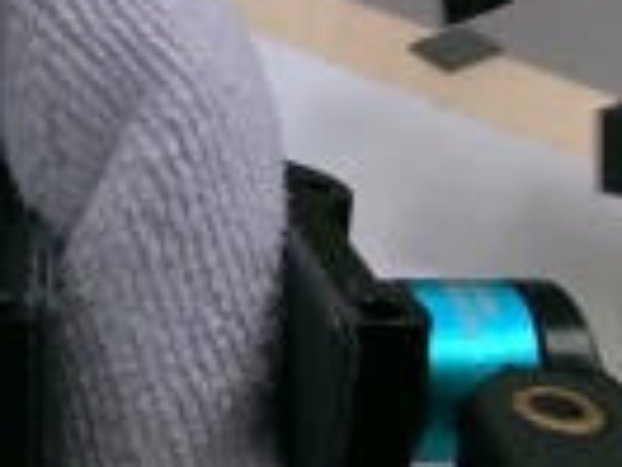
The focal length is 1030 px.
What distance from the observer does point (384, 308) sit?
0.268 feet

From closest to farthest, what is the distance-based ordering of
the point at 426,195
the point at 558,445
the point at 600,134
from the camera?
the point at 558,445
the point at 600,134
the point at 426,195

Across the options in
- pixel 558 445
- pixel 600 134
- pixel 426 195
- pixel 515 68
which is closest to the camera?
pixel 558 445

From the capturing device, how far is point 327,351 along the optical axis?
8.1cm

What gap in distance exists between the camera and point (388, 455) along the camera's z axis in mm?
82

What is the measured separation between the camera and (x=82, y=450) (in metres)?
0.084

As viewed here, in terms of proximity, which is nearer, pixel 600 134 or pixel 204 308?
pixel 204 308

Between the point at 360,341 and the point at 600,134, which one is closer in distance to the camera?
the point at 360,341

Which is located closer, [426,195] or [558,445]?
[558,445]

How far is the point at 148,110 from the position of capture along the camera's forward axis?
0.283 ft

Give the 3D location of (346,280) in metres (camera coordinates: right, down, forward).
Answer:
(0.002, 0.004, 0.084)

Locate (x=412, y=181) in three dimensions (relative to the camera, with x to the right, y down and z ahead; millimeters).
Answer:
(29, -16, 332)

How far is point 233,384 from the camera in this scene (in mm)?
87

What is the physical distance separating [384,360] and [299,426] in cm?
1.2

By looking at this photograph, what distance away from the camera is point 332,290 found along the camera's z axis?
83mm

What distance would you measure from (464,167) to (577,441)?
0.280m

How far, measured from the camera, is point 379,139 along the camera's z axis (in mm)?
346

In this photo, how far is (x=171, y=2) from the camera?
90 millimetres

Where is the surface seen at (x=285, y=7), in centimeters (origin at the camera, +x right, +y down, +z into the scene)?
(-1.2, -9.5, 43.9)

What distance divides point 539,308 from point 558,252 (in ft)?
0.797

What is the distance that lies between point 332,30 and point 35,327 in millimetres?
375

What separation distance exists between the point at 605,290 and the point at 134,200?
0.254 metres

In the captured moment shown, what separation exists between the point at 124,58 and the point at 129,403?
0.095 ft
